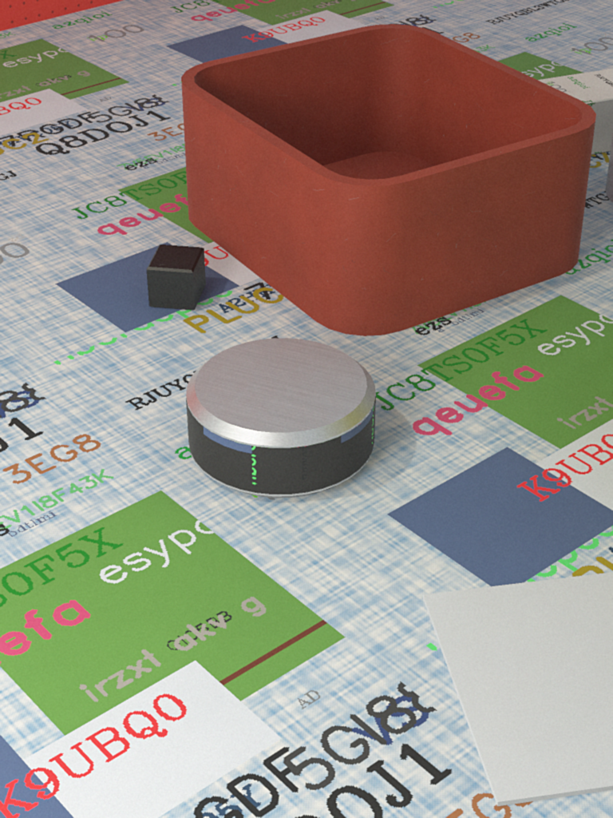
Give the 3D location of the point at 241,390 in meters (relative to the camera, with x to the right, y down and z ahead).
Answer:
(-0.029, -0.008, 0.615)

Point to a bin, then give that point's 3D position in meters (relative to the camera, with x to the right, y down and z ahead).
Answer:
[384,131], at (0.050, -0.179, 0.897)

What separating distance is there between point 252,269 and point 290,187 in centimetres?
7.7

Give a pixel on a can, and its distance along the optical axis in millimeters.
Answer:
[281,417], 597 millimeters

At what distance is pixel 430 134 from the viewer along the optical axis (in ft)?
2.88

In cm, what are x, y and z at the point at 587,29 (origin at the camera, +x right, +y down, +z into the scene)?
(22.4, -30.3, 110.8)

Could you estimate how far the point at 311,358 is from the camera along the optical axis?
637 millimetres

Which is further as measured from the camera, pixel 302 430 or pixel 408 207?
pixel 408 207

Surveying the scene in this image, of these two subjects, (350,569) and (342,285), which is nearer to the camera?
(350,569)

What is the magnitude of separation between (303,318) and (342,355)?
0.332 ft

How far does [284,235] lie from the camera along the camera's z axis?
2.402 ft

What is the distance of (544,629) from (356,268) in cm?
23.5

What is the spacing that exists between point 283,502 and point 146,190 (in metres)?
0.33

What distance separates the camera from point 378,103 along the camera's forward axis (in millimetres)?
886

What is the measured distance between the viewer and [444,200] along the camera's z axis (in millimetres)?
696

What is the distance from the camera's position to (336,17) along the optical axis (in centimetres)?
113.1

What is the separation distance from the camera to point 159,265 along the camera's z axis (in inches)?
28.82

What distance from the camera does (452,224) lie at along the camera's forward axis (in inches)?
27.85

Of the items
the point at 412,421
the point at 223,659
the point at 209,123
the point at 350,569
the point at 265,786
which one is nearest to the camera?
the point at 265,786
